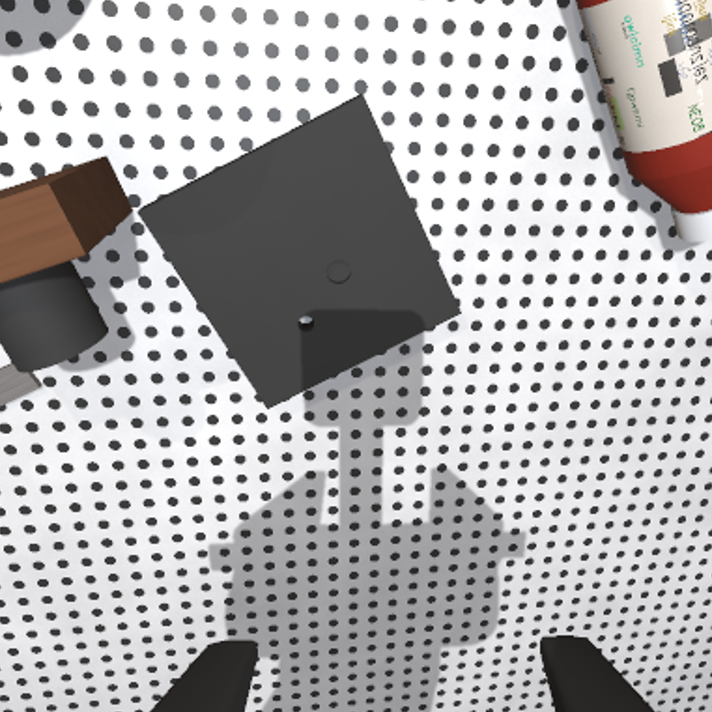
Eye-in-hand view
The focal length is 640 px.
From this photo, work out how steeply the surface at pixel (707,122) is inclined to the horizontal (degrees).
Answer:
14°
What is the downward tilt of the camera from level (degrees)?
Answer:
66°
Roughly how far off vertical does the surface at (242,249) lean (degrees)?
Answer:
90°
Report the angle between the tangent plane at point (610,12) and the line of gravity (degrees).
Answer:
27°
